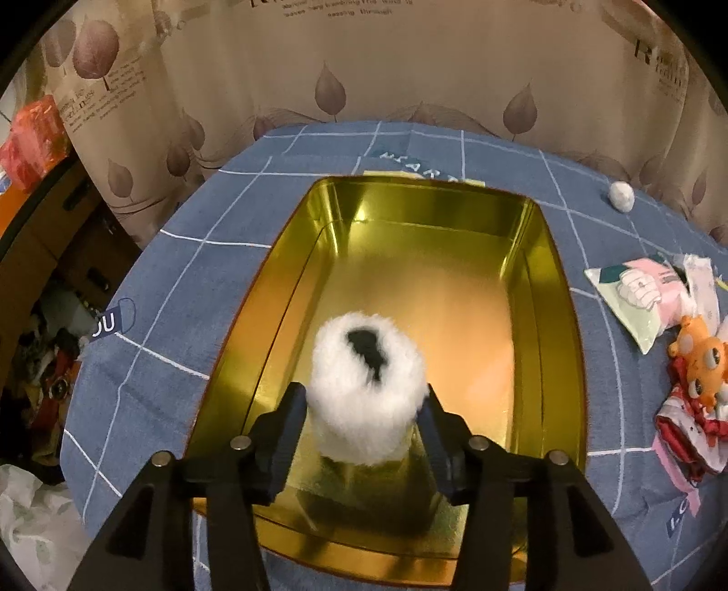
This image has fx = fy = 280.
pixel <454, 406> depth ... 5.8 inches
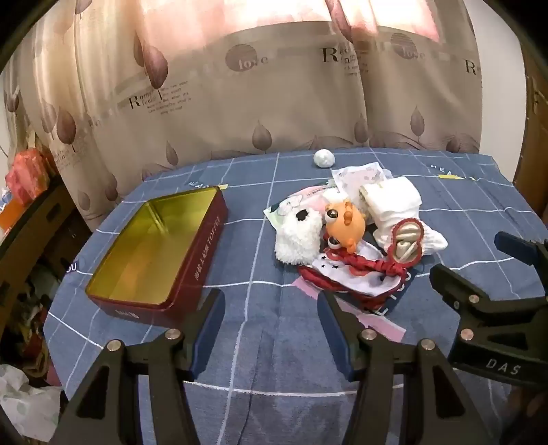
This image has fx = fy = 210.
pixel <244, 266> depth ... 10.3 inches
